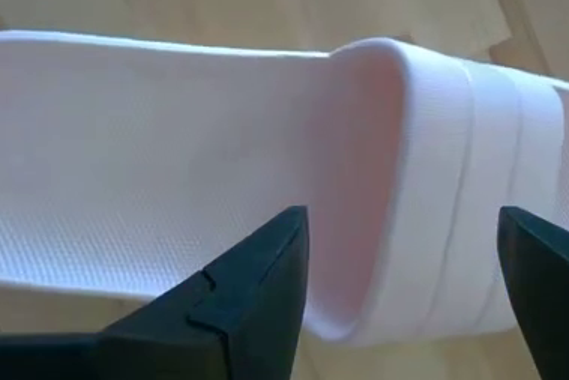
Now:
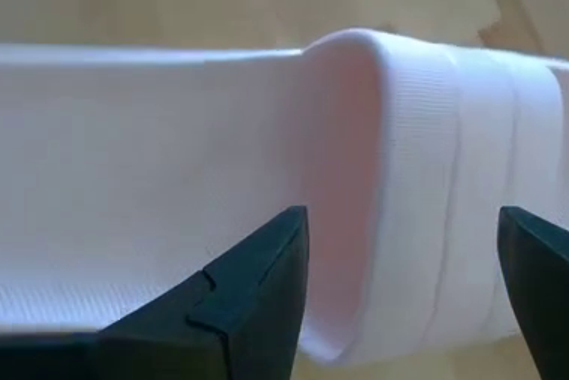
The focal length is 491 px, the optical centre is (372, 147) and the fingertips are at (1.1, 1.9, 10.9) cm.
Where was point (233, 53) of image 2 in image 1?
[261, 51]
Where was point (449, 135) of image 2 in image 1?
[460, 144]
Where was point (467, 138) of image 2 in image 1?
[476, 147]
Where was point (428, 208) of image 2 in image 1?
[436, 206]
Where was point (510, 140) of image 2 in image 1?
[514, 151]
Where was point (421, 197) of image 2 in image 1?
[430, 196]
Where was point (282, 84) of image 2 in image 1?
[307, 85]
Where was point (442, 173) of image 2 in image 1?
[451, 179]
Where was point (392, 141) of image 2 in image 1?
[409, 146]
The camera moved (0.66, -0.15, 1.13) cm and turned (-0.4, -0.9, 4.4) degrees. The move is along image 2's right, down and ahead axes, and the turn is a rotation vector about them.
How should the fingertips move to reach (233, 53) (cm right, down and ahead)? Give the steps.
In image 1: (261, 51)
Lens distortion: small
Without the rotation = (261, 51) rotated by (0.4, 0.9, -4.4) degrees = (262, 56)
Parallax in x = 262 - 233 = 29 px
Pixels from centre = 262 - 372 = -110 px
Depth = (focal length * move right - pixels from centre * move ahead) / parallax = (491 * 0.66 - (-110) * 1.13) / 29 = (324.06 - (-124.3)) / 29 = 448.36 / 29 = 15.5 cm
Right of the camera = (x - centre x) * depth / focal length = (233 - 372) * 15.5 / 491 = -4.4 cm
Down from the camera = (y - centre y) * depth / focal length = (53 - 147) * 15.5 / 491 = -3.0 cm
From the fingertips = (right, down, depth) - fingertips = (-4.4, -3.0, 15.5) - (1.1, 1.9, 10.9) = (-5.5, -4.9, 4.6) cm
Between the fingers? no
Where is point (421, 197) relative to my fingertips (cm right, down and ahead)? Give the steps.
In image 1: (430, 196)
Lens distortion: small
Without the rotation = (430, 196) rotated by (0.4, 0.9, -4.4) degrees = (441, 188)
Parallax in x = 441 - 421 = 20 px
Pixels from centre = 441 - 372 = 69 px
Depth = (focal length * move right - pixels from centre * move ahead) / parallax = (491 * 0.66 - 69 * 1.13) / 20 = (324.06 - 77.97) / 20 = 246.09 / 20 = 12.3 cm
Right of the camera = (x - centre x) * depth / focal length = (421 - 372) * 12.3 / 491 = 1.2 cm
Down from the camera = (y - centre y) * depth / focal length = (197 - 147) * 12.3 / 491 = 1.3 cm
From the fingertips = (right, down, depth) - fingertips = (1.2, 1.3, 12.3) - (1.1, 1.9, 10.9) = (0.1, -0.6, 1.4) cm
Between the fingers? no
